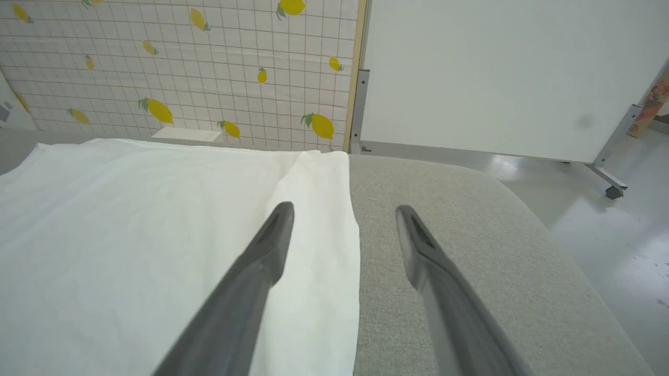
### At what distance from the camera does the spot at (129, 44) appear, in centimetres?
roughly 79.3 cm

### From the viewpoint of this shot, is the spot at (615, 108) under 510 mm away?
nope

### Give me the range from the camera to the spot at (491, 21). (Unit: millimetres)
roughly 859 mm

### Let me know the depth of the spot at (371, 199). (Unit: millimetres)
roughly 340 mm

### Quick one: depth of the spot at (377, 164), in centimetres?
roughly 43.1 cm

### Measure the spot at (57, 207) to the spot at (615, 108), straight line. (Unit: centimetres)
roughly 168.7 cm

